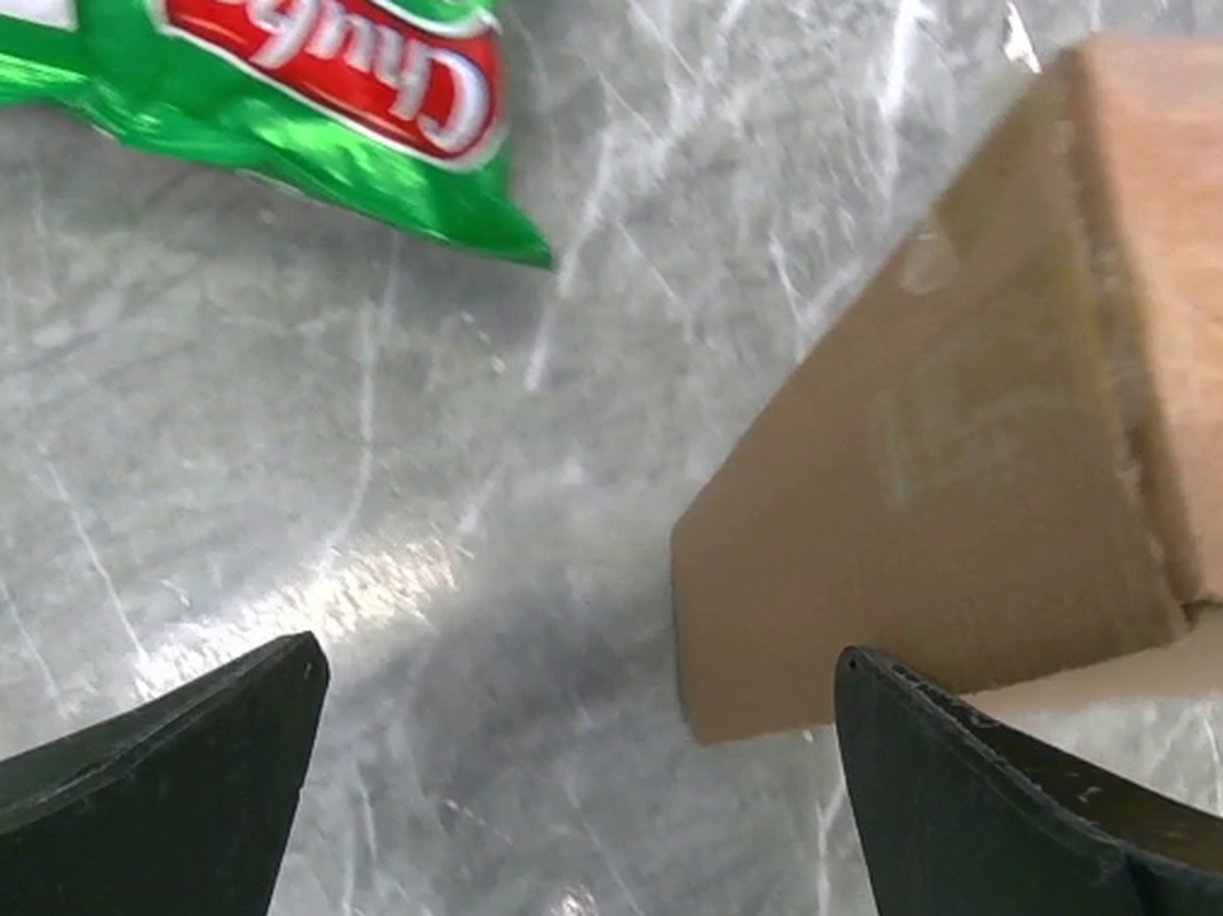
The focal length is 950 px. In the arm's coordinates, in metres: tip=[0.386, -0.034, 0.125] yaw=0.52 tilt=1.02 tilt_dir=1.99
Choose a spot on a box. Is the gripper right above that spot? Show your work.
Box: pixel (1093, 419)
Going straight down, the gripper lands at: (526, 668)
Offset right in the picture ≈ 0.043 m
Offset up in the picture ≈ 0.024 m
Picture right, in the arm's axes = (cos(yaw), sin(yaw)) = (cos(0.52), sin(0.52)) = (0.868, 0.497)
Picture up, in the arm's axes = (-sin(yaw), cos(yaw)) = (-0.497, 0.868)
Move = offset right · picture right + offset up · picture up = 0.043 · (0.868, 0.497) + 0.024 · (-0.497, 0.868) = (0.025, 0.042) m
New position = tip + move = (0.386, -0.034) + (0.025, 0.042) = (0.411, 0.008) m
Distance to move = √(0.025² + 0.042²) = 0.049 m
Lined up (within 0.02 m)? 0.049 ≥ 0.02, so no
